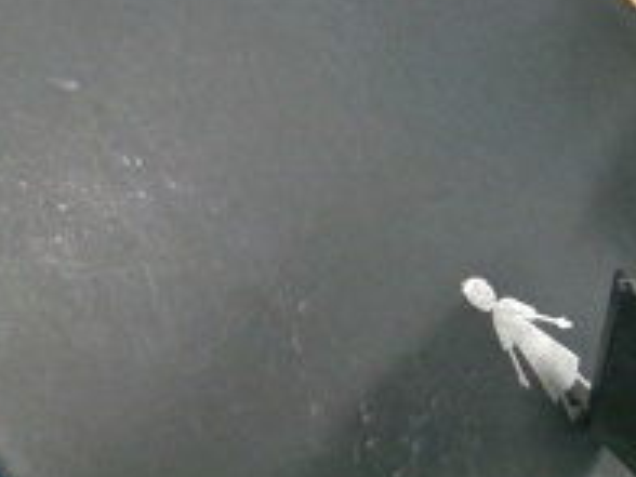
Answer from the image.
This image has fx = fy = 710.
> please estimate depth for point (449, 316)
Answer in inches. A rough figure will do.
5 inches
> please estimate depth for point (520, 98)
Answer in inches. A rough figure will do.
6 inches
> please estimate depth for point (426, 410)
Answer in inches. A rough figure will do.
4 inches
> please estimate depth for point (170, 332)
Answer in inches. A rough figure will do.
3 inches
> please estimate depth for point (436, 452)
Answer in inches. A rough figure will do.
4 inches
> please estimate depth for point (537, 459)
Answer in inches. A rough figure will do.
4 inches
